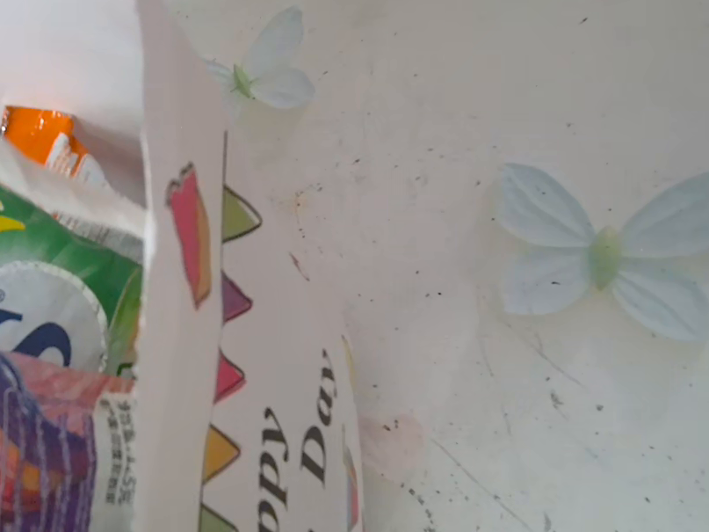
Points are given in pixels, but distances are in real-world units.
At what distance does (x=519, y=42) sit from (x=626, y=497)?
0.800 ft

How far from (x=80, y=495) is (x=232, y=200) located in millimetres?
64

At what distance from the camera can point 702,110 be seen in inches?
15.23

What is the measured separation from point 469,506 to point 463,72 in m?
0.239

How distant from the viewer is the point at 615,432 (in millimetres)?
327

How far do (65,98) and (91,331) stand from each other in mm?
66

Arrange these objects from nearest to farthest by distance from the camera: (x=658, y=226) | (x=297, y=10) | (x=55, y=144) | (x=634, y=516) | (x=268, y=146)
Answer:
(x=55, y=144)
(x=634, y=516)
(x=658, y=226)
(x=268, y=146)
(x=297, y=10)

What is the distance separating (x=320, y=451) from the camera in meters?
0.154

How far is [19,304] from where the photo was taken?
0.363 feet

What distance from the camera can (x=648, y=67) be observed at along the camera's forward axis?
400 millimetres

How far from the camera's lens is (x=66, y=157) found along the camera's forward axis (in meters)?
0.149

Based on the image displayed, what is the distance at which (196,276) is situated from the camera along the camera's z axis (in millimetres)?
101

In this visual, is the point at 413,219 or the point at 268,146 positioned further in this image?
the point at 268,146

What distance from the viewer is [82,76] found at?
0.137 meters

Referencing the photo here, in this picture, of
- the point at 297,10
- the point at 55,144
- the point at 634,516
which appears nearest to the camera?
the point at 55,144

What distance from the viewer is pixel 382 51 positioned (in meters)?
0.425

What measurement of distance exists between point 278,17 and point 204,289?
1.264ft

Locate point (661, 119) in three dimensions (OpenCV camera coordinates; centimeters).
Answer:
(14.8, -7.0, 38.7)

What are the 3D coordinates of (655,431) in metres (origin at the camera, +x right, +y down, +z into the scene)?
(0.127, 0.072, 0.327)

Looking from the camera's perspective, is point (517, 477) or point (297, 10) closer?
point (517, 477)

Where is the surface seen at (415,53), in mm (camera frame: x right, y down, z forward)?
(32, -126, 422)

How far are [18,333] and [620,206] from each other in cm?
32.8

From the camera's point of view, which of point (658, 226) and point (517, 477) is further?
point (658, 226)
